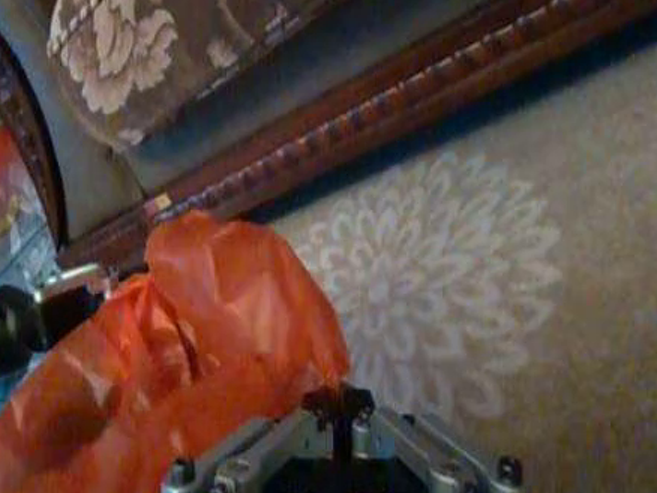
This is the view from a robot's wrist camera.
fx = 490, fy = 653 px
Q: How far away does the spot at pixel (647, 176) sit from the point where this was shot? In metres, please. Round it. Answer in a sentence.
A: The spot at pixel (647, 176) appears at a camera distance of 0.56 metres.
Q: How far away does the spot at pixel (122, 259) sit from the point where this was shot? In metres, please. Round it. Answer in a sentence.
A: The spot at pixel (122, 259) appears at a camera distance of 0.94 metres.
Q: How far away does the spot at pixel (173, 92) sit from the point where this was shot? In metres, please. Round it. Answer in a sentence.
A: The spot at pixel (173, 92) appears at a camera distance of 0.66 metres.
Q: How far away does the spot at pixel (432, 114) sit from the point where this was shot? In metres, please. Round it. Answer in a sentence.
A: The spot at pixel (432, 114) appears at a camera distance of 0.69 metres.
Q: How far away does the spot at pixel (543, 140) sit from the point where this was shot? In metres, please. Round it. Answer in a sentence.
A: The spot at pixel (543, 140) appears at a camera distance of 0.68 metres.
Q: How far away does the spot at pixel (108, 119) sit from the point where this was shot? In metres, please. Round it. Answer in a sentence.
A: The spot at pixel (108, 119) appears at a camera distance of 0.69 metres.
